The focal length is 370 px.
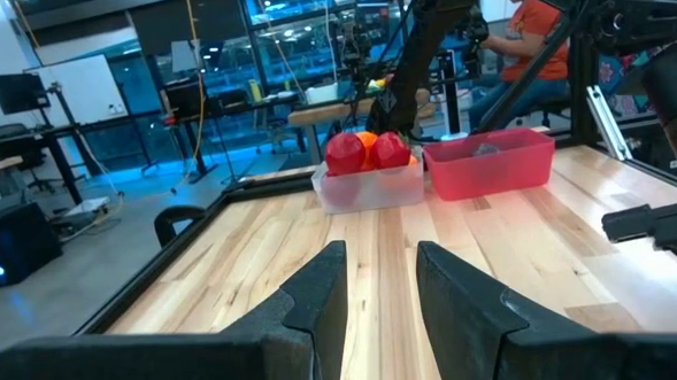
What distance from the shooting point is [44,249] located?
9.688 ft

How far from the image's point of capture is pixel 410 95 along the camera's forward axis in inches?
25.93

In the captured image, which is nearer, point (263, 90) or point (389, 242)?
point (389, 242)

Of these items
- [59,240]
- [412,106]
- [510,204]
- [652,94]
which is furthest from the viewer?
[59,240]

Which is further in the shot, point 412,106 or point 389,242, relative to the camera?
point 412,106

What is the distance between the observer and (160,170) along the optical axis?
3986 mm

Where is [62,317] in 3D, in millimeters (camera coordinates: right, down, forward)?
(-1563, 724, 2116)

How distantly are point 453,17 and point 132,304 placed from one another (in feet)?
1.893

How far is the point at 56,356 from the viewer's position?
0.036 meters

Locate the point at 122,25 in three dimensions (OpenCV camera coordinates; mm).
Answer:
(-2109, -1604, 3677)

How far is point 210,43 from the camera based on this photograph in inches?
143.15

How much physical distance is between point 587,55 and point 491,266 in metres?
0.486

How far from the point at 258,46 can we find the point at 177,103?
0.941m

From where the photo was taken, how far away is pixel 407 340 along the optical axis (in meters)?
0.324

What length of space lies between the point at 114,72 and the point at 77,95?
0.425 meters

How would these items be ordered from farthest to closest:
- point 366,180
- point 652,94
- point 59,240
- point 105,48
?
point 105,48
point 59,240
point 366,180
point 652,94

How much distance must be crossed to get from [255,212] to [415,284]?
405mm

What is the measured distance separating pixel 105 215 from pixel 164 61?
5.399ft

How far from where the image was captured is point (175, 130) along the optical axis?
12.364 ft

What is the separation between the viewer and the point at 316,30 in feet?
11.816

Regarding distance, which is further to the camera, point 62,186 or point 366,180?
point 62,186

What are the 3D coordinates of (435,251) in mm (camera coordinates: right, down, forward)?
(25, 16, 96)

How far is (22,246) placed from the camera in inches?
110.08
